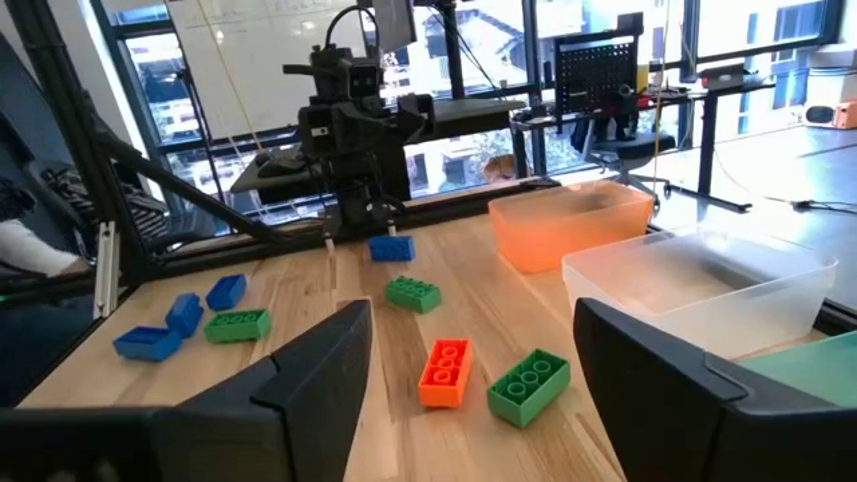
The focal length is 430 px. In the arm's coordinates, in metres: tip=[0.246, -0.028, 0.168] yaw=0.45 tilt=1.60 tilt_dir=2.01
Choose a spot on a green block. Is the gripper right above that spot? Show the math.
Green block: pixel (537, 380)
Going straight down, the gripper lands: below the image
Offset right in the image ≈ 0.046 m
Offset up in the image ≈ 0.179 m
Image right, in the arm's axes = (cos(yaw), sin(yaw)) = (cos(0.45), sin(0.45)) = (0.900, 0.435)
Image up, in the arm's axes = (-sin(yaw), cos(yaw)) = (-0.435, 0.900)
Move = offset right · image right + offset up · image up = 0.046 · (0.900, 0.435) + 0.179 · (-0.435, 0.900) = (-0.036, 0.181) m
Target = tip + move = (0.246, -0.028) + (-0.036, 0.181) = (0.210, 0.153) m
Length of the move = √((-0.036)² + 0.181²) = 0.185 m
Lined up (within 0.02 m)? 0.185 ≥ 0.02, so no
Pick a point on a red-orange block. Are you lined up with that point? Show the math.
Red-orange block: pixel (445, 372)
Going straight down, the gripper lands: below the image
Offset right in the image ≈ -0.024 m
Offset up in the image ≈ 0.201 m
Image right, in the arm's axes = (cos(yaw), sin(yaw)) = (cos(0.45), sin(0.45)) = (0.900, 0.435)
Image up, in the arm's axes = (-sin(yaw), cos(yaw)) = (-0.435, 0.900)
Move = offset right · image right + offset up · image up = -0.024 · (0.900, 0.435) + 0.201 · (-0.435, 0.900) = (-0.109, 0.170) m
Target = tip + move = (0.246, -0.028) + (-0.109, 0.170) = (0.137, 0.142) m
Length of the move = √((-0.109)² + 0.170²) = 0.202 m
Lined up (within 0.02 m)? 0.202 ≥ 0.02, so no
